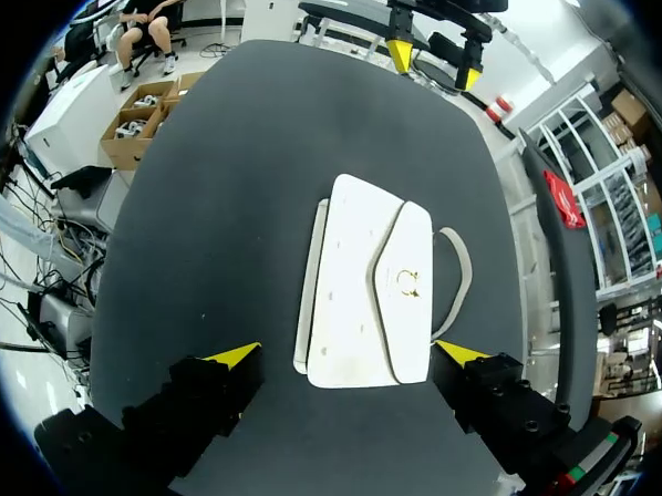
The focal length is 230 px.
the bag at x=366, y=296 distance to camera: 8 in
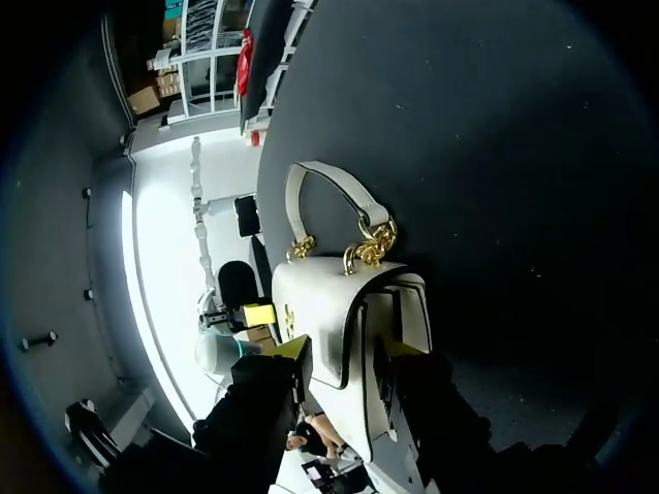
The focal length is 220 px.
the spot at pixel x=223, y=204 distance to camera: 77 in
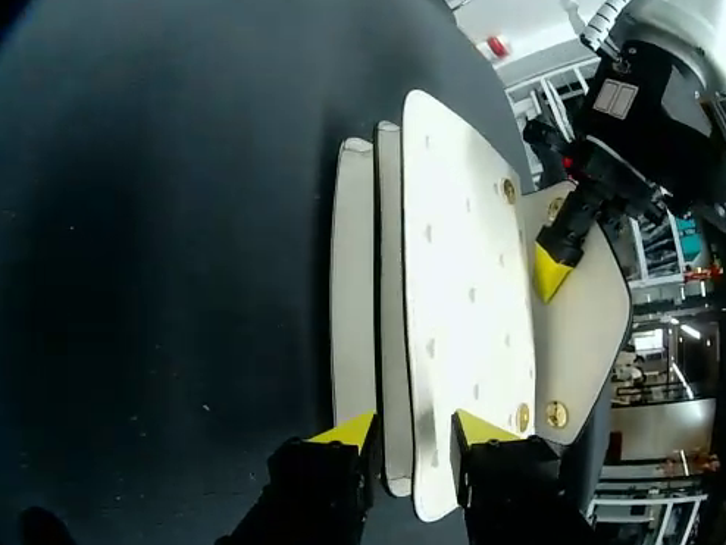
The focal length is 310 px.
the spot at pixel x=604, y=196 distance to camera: 5 in
